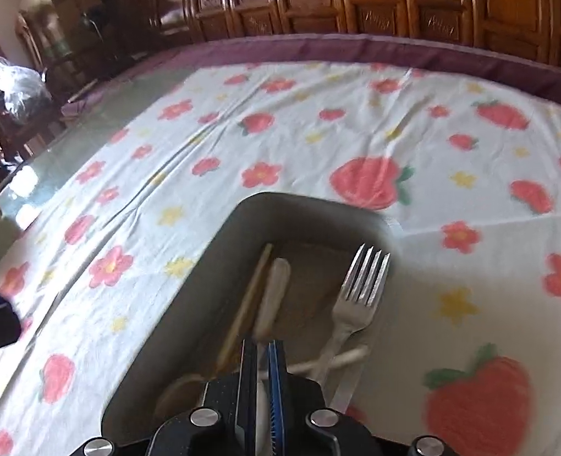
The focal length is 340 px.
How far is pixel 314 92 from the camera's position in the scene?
18.72 inches

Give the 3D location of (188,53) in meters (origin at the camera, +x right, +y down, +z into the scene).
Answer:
(-0.368, -0.747, 1.257)

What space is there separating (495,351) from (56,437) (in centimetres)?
34.3

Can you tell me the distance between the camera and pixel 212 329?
239 mm

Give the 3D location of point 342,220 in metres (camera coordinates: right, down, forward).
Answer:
(0.043, -0.005, 0.236)

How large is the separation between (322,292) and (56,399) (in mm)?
245

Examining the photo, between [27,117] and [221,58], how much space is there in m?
1.053

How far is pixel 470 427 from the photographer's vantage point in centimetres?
15.7

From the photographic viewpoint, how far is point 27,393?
8.84 inches

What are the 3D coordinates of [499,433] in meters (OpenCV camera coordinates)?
(0.139, 0.120, 0.148)

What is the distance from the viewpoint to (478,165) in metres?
0.309

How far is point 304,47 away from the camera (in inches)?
38.13

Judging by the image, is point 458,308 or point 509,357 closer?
point 509,357

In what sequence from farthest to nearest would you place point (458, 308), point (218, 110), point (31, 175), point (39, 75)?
point (39, 75), point (31, 175), point (218, 110), point (458, 308)

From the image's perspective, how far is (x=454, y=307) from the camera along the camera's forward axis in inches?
8.49

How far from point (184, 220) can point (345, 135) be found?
20.5 cm

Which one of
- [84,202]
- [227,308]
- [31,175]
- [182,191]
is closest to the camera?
[227,308]

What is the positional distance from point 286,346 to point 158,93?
24.05 inches

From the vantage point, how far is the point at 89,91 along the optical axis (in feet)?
4.045

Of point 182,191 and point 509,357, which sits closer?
point 509,357

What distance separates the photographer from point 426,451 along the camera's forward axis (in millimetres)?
59

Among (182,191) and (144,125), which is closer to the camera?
(182,191)
